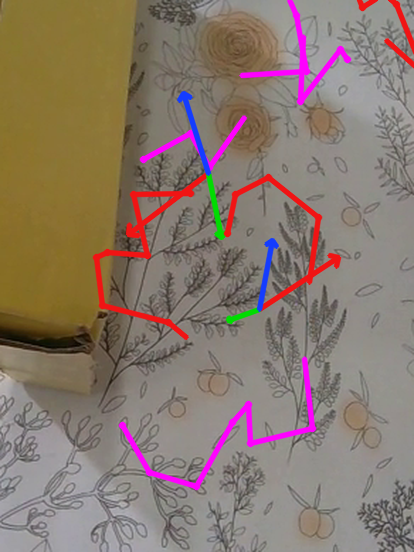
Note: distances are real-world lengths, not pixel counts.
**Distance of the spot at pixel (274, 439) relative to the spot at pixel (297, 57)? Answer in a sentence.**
The straight-line distance between the spot at pixel (297, 57) and the spot at pixel (274, 439) is 7.2 inches.

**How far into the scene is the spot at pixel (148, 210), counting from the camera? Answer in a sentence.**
Measured from the camera, the spot at pixel (148, 210) is 9.6 inches away.

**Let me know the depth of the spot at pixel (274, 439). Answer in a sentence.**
The spot at pixel (274, 439) is at a depth of 9.0 inches.

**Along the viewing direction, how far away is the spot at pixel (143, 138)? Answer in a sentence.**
Relative to the camera, the spot at pixel (143, 138) sits at a depth of 9.9 inches.

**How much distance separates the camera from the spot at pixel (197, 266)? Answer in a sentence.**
Seen from the camera, the spot at pixel (197, 266) lies at a depth of 9.5 inches.

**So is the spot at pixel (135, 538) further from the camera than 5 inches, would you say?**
yes

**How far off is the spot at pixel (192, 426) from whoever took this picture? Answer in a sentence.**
In camera coordinates, the spot at pixel (192, 426) has a depth of 8.8 inches.

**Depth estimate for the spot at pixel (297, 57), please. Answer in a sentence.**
The distance between the lens and the spot at pixel (297, 57) is 11.0 inches.

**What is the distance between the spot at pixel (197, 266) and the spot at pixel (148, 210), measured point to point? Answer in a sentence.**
Measured in 3D, the distance from the spot at pixel (197, 266) to the spot at pixel (148, 210) is 1.3 inches.

